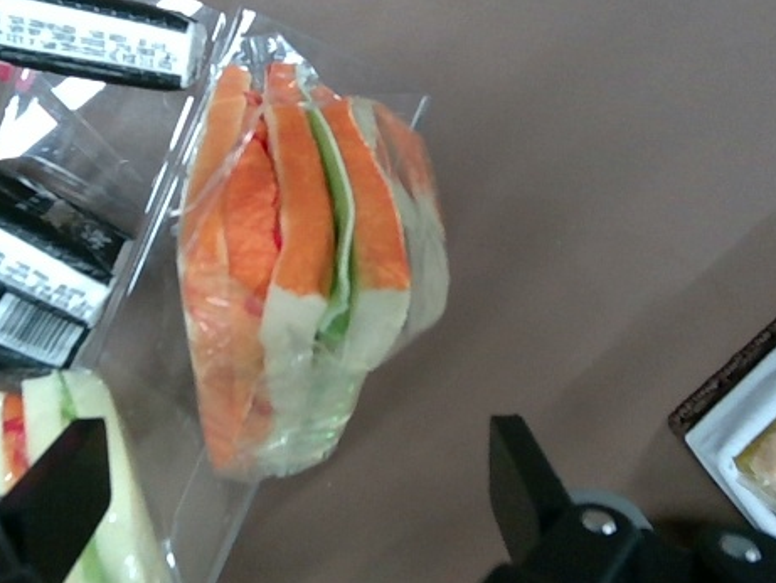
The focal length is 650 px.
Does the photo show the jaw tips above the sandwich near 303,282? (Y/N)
N
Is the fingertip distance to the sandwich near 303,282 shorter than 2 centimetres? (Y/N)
N
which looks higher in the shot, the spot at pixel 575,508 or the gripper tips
the gripper tips
